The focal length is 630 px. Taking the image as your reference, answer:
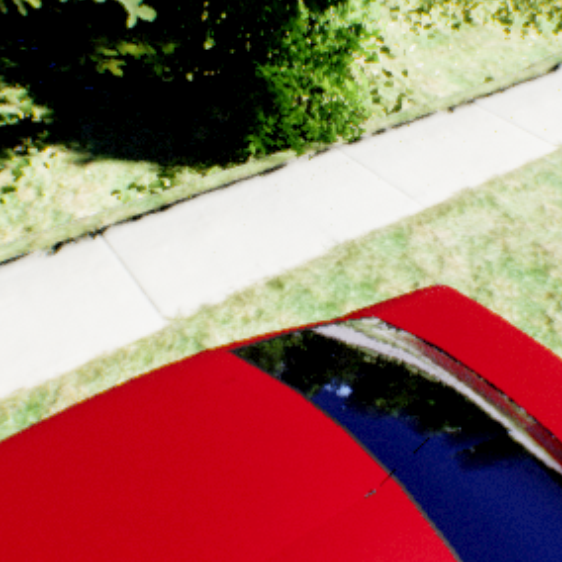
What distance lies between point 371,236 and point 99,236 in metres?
1.99

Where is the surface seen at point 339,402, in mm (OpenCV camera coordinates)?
(176, 343, 1836)

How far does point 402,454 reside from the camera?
5.61ft

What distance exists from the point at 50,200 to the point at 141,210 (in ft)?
2.72

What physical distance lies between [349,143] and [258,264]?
1.89m

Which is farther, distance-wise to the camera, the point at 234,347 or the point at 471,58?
the point at 471,58

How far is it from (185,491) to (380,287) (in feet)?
9.63

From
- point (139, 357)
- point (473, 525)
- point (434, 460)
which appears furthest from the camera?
point (139, 357)

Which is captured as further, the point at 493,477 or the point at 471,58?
the point at 471,58

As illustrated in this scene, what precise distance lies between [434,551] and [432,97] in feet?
19.7

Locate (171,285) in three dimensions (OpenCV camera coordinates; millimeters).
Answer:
(-711, 18, 4336)

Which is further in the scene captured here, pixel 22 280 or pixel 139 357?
pixel 22 280

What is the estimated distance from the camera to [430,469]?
5.55ft

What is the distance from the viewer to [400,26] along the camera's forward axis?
27.3ft

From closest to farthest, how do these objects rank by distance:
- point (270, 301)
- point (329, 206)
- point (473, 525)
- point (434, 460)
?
1. point (473, 525)
2. point (434, 460)
3. point (270, 301)
4. point (329, 206)

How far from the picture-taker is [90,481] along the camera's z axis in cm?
155

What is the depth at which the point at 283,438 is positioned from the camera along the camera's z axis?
5.46ft

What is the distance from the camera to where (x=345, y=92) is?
532 cm

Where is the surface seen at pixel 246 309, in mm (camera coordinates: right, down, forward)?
(-203, 172, 4147)

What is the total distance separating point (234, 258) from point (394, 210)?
4.47ft

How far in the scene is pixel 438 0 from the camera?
902 cm

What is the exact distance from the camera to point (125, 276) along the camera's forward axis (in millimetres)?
4414

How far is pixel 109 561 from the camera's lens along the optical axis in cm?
141
